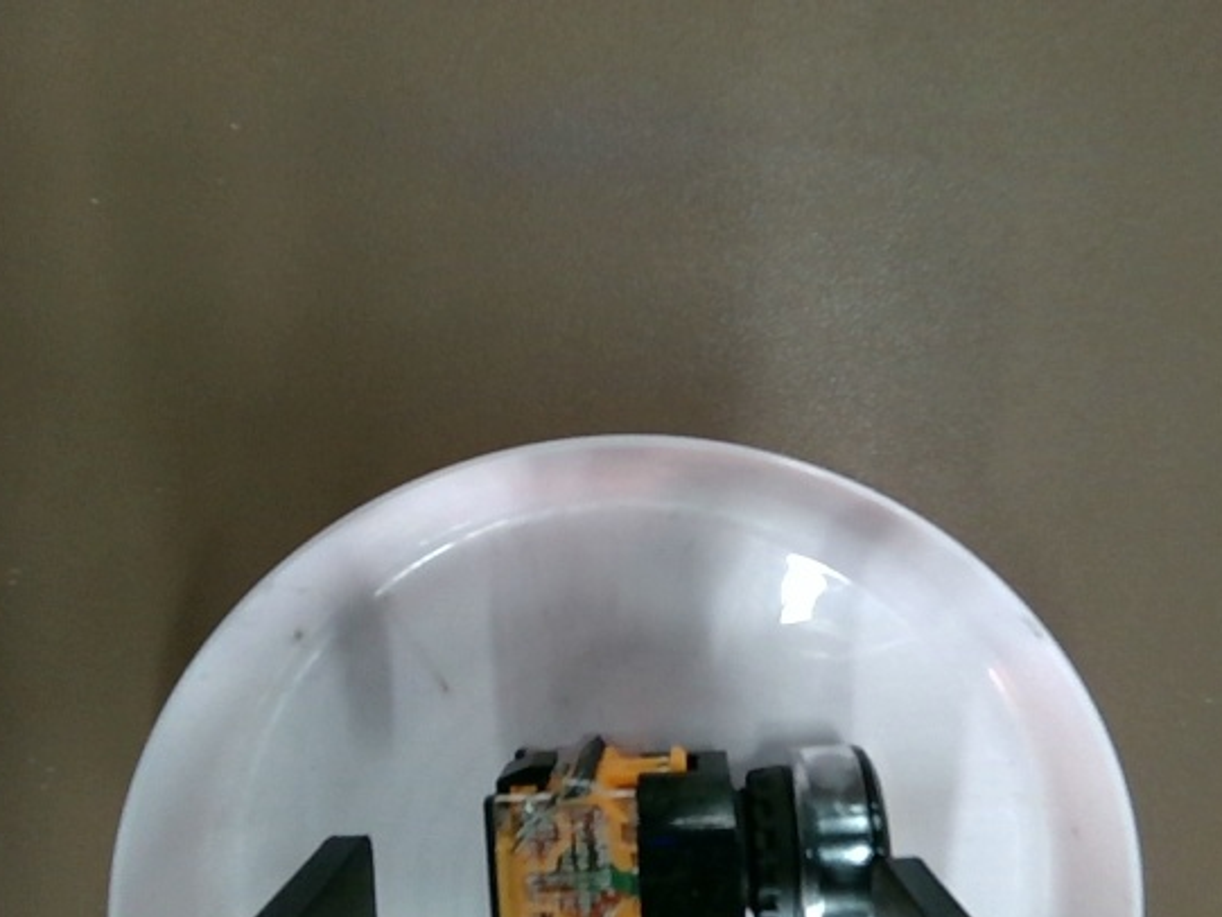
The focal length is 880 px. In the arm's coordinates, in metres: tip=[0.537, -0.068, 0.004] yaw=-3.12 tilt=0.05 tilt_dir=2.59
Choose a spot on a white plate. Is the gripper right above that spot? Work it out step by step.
White plate: at (638, 588)
Where the gripper would land: (639, 863)
Offset right in the image ≈ 0.001 m
Offset up in the image ≈ 0.052 m
Image right, in the arm's axes = (cos(yaw), sin(yaw)) = (cos(-3.12), sin(-3.12)) = (-1.000, -0.022)
Image up, in the arm's axes = (-sin(yaw), cos(yaw)) = (0.022, -1.000)
Move = offset right · image right + offset up · image up = 0.001 · (-1.000, -0.022) + 0.052 · (0.022, -1.000) = (0.000, -0.052) m
Goal = tip + move = (0.537, -0.068) + (0.000, -0.052) = (0.537, -0.120) m
Length of the move = √(0.000² + (-0.052)²) = 0.052 m
Lined up (within 0.02 m)? 0.052 ≥ 0.02, so no
